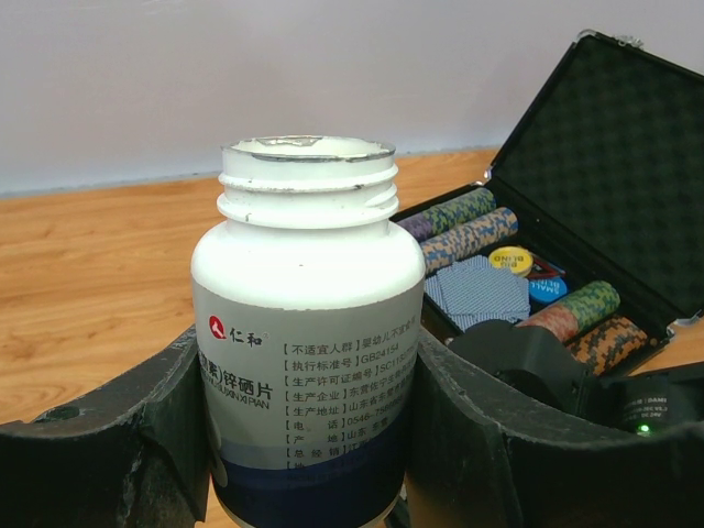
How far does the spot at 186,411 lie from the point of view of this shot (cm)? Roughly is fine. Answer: ~9 centimeters
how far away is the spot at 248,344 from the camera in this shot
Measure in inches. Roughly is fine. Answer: ~3 inches
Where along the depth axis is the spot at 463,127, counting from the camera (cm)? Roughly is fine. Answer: ~78 centimeters
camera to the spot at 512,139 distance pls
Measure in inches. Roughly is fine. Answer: ~25 inches
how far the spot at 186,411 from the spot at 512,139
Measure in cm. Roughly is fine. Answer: ~63 centimeters
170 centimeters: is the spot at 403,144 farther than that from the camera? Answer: No
